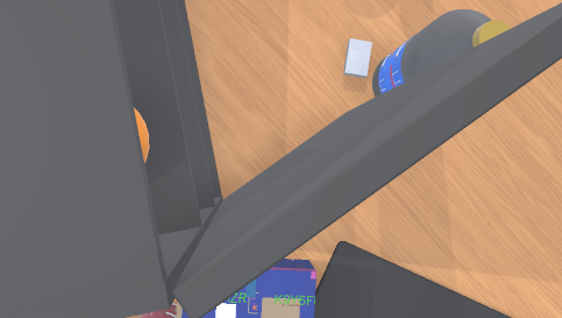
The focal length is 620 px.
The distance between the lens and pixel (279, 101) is 33.1 inches.
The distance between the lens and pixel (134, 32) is 16.6 inches.
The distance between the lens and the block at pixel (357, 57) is 32.7 inches.
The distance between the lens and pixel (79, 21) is 8.8 inches.
